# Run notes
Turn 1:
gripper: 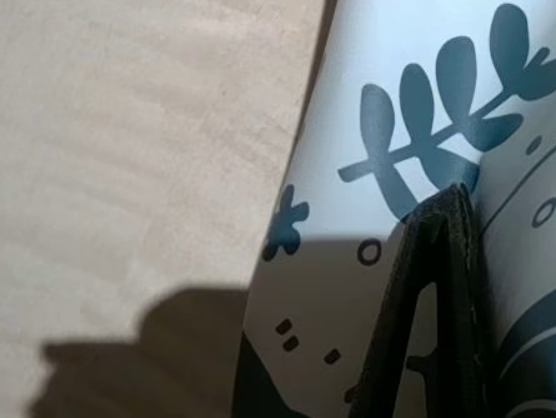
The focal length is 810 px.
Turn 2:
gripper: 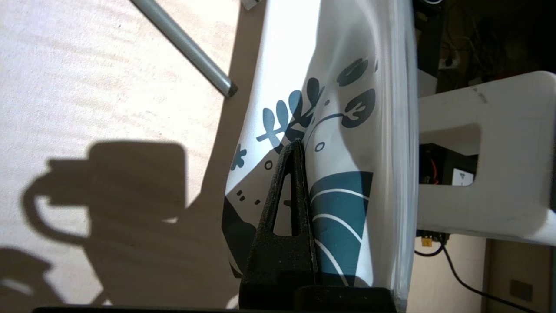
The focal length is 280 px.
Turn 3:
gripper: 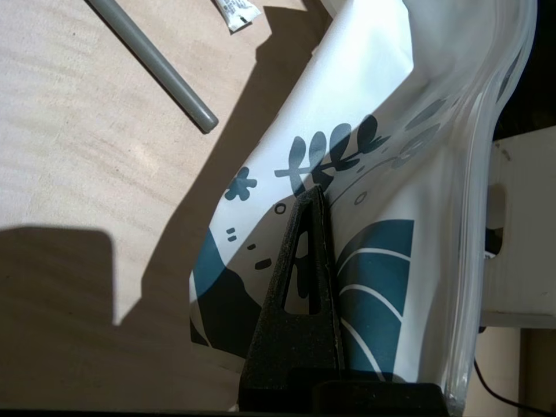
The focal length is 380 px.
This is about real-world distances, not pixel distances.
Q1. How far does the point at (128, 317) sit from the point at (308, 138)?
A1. about 115 millimeters

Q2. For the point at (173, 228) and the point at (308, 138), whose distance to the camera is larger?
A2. the point at (173, 228)

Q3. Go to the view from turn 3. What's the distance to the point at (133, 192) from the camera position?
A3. about 181 millimeters

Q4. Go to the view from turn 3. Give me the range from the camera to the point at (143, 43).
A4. about 182 millimeters

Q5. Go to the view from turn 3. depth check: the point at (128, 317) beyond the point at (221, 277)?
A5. yes

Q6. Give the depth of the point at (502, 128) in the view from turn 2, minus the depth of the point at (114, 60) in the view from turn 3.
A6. 59 millimeters

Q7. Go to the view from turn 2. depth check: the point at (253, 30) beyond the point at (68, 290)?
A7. yes

